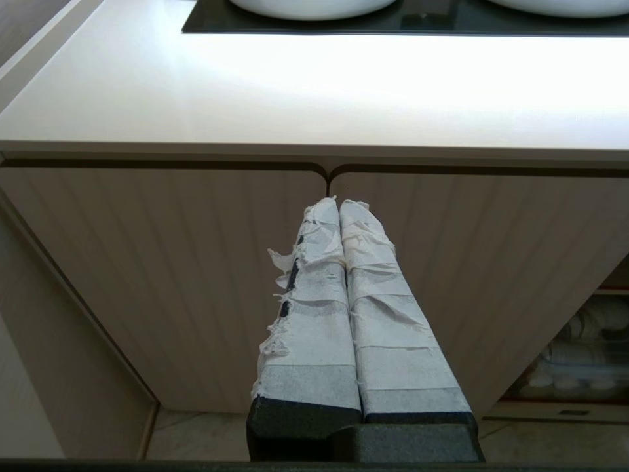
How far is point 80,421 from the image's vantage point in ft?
2.717

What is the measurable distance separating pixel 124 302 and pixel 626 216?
29.57 inches

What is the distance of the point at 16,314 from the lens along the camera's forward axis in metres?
0.636

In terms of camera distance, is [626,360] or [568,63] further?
[626,360]

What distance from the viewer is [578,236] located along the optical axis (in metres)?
0.563

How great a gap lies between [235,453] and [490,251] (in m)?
0.892

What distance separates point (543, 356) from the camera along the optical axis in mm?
1020

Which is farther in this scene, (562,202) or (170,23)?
(170,23)

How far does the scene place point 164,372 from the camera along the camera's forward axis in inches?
37.62

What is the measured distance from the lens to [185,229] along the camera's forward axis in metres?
0.575

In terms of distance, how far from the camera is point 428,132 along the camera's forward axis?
0.485 m

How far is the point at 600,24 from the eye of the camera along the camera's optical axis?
676 mm

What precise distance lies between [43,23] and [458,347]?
90.8cm

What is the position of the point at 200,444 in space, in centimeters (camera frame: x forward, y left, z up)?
(113.9, 31.1, -56.8)

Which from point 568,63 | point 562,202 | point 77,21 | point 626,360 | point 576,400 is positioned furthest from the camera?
point 576,400

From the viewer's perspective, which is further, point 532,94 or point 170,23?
point 170,23

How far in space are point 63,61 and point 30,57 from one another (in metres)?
0.042

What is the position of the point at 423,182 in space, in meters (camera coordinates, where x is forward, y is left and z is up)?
(0.504, -0.128, 0.063)

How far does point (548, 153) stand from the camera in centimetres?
47.2

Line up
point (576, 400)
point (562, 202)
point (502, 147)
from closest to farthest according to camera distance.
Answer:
1. point (502, 147)
2. point (562, 202)
3. point (576, 400)

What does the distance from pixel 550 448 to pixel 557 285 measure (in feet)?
2.463

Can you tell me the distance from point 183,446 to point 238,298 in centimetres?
67.4

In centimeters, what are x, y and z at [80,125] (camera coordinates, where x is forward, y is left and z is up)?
(49.2, 27.4, 13.0)
